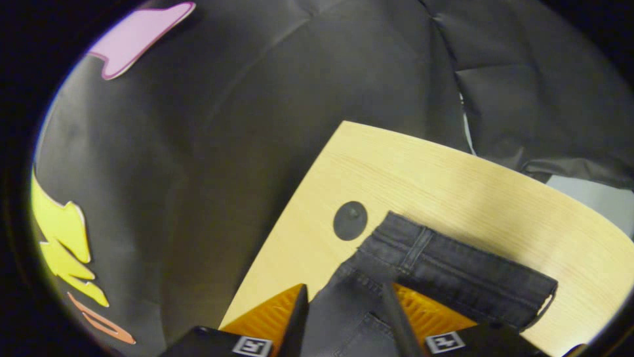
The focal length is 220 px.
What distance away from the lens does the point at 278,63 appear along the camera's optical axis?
0.270 m

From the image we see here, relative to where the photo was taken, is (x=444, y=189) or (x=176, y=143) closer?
(x=444, y=189)

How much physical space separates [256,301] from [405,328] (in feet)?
1.233

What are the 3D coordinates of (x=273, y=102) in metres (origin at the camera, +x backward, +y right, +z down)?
(-0.296, -0.068, -0.132)

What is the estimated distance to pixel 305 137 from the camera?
0.352 meters

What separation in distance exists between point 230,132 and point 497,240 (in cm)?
35.1

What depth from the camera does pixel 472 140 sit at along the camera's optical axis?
63.6cm

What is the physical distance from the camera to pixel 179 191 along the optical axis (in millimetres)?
259

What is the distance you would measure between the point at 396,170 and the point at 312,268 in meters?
0.196

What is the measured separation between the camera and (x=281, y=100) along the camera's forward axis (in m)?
0.300

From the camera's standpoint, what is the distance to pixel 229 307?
0.405 metres

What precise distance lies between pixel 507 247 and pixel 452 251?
0.057 metres

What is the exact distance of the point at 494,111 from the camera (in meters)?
0.467

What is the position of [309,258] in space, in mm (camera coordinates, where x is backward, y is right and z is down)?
(-292, -14, 135)

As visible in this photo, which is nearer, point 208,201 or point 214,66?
point 214,66

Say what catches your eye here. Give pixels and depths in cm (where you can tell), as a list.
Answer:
- black cloth wall (249, 122): 28.9 cm
- round dark cable grommet (349, 220)
- jeans (348, 325)
- waistband (459, 266): 12.9 cm

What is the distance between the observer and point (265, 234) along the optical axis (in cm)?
38.1

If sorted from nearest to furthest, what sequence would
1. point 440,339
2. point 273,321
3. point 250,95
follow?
point 440,339 < point 273,321 < point 250,95
